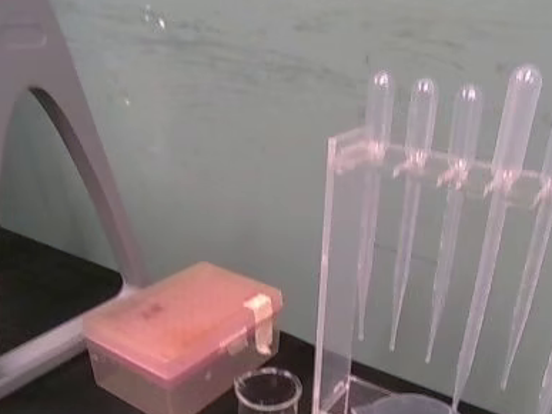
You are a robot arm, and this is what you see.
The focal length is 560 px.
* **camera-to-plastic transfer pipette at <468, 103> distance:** 267 millimeters
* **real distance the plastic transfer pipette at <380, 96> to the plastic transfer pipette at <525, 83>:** 74 millimeters
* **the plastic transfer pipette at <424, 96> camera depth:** 274 millimeters
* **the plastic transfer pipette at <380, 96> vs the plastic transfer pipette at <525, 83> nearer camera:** the plastic transfer pipette at <525, 83>
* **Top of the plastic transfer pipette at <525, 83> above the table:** 228 millimeters
